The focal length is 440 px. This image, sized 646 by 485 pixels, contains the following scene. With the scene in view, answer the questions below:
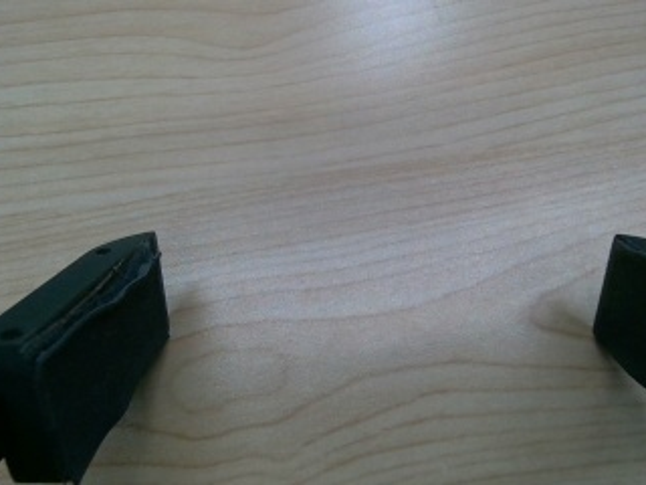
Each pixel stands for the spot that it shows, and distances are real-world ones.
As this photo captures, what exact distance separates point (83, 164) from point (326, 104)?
67 millimetres

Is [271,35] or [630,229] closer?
[630,229]

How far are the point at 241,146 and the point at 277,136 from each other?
0.01 m

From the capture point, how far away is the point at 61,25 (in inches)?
5.53

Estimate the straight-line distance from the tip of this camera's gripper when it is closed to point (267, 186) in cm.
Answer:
3.2

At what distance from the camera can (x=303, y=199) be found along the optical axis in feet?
0.36

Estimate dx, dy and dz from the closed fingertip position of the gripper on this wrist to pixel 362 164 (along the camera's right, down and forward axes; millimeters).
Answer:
(-3, -22, 3)

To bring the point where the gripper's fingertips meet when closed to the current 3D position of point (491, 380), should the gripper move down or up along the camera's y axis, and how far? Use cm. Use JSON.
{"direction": "down", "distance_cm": 2.7}

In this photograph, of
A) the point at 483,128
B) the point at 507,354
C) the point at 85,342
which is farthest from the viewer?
the point at 483,128

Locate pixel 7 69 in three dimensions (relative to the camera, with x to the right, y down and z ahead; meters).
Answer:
(-0.095, -0.052, 0.133)

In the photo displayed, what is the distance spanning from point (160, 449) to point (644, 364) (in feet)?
0.30

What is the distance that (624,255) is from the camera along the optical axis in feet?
0.24

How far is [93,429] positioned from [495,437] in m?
0.07

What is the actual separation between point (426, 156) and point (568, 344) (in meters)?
0.06

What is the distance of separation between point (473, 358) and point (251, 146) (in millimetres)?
76

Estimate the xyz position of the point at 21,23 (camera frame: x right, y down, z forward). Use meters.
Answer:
(-0.096, -0.070, 0.142)

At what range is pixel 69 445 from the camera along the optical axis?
0.06 meters

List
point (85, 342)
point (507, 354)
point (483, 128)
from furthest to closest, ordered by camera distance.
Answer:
point (483, 128) > point (507, 354) > point (85, 342)

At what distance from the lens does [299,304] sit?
10.0cm

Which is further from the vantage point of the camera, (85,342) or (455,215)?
(455,215)

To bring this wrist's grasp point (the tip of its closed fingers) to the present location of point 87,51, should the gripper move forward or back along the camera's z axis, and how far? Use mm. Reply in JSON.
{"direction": "forward", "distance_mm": 24}

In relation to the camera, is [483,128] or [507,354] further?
[483,128]

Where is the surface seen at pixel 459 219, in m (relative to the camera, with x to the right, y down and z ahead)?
(0.034, -0.006, 0.107)

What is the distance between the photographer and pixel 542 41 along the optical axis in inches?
5.14

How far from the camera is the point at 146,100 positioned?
126mm

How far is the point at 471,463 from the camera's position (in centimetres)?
8.4

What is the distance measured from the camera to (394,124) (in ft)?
0.39
